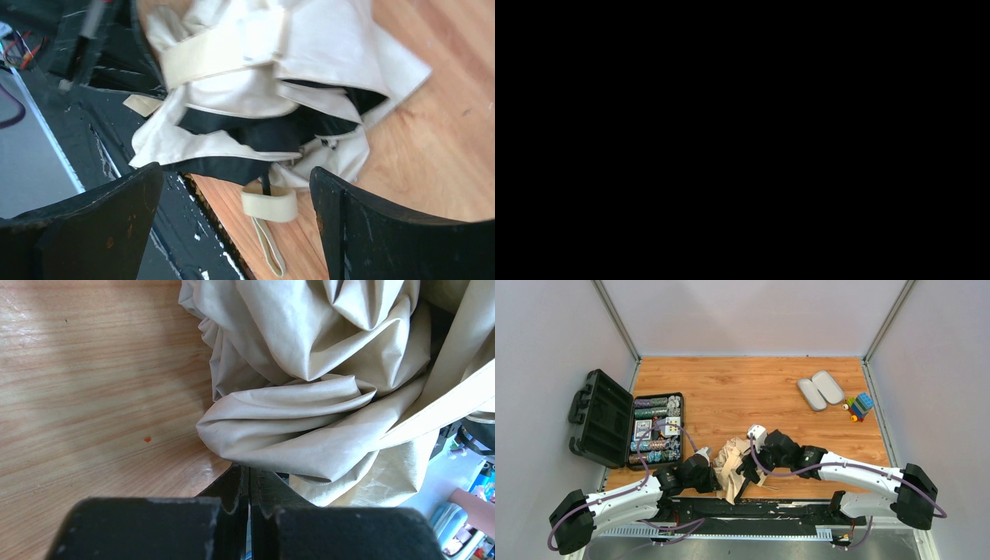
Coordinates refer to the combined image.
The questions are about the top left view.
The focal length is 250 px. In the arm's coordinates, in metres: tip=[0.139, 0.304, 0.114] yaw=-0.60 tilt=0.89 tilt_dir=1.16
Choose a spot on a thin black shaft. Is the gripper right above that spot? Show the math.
Thin black shaft: at (266, 185)
Going straight down, the gripper lands at: (252, 160)
Gap right in the image ≈ 0.006 m
Gap up in the image ≈ -0.023 m
Image right, in the arm's axes = (cos(yaw), sin(yaw)) = (cos(-0.60), sin(-0.60)) = (0.825, -0.565)
Image up, in the arm's axes = (-sin(yaw), cos(yaw)) = (0.565, 0.825)
Move = gap right × image right + gap up × image up = 0.006 × (0.825, -0.565) + (-0.023) × (0.565, 0.825) = (-0.008, -0.022) m
Goal = tip + move = (0.139, 0.304) + (-0.008, -0.022) = (0.131, 0.282) m
Length of the move = √((-0.008)² + (-0.022)²) = 0.023 m
Lined up (within 0.02 m)? 0.023 ≥ 0.02, so no
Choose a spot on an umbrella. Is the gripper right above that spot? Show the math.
Umbrella: at (263, 58)
Going straight down, the gripper lands at: (252, 160)
Gap right in the image ≈ 0.018 m
Gap up in the image ≈ 0.063 m
Image right, in the arm's axes = (cos(yaw), sin(yaw)) = (cos(-0.60), sin(-0.60)) = (0.825, -0.565)
Image up, in the arm's axes = (-sin(yaw), cos(yaw)) = (0.565, 0.825)
Move = gap right × image right + gap up × image up = 0.018 × (0.825, -0.565) + 0.063 × (0.565, 0.825) = (0.050, 0.042) m
Goal = tip + move = (0.139, 0.304) + (0.050, 0.042) = (0.189, 0.346) m
Length of the move = √(0.050² + 0.042²) = 0.065 m
Lined up (within 0.02 m)? 0.065 ≥ 0.02, so no
